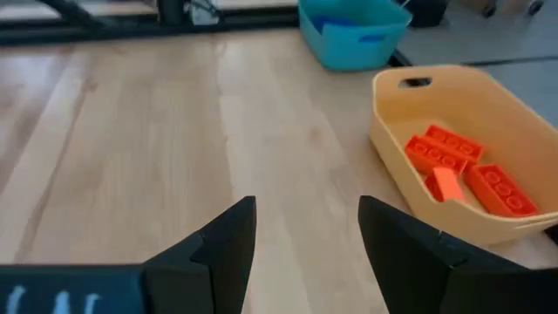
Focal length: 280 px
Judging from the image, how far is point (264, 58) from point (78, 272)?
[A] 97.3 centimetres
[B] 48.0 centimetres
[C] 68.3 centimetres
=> [B] 48.0 centimetres
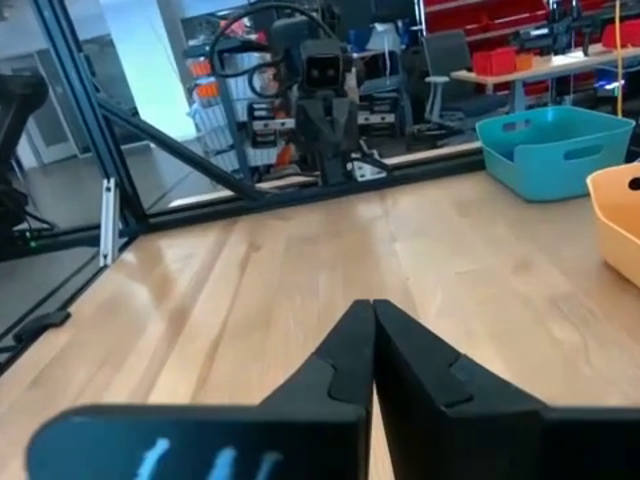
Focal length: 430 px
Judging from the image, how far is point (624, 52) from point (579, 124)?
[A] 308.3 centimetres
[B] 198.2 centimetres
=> [B] 198.2 centimetres
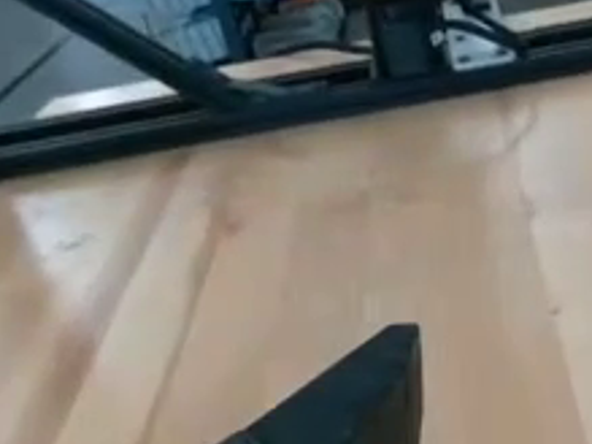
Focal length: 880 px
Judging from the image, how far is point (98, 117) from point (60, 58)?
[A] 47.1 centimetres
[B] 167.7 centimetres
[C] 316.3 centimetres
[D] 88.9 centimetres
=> [C] 316.3 centimetres
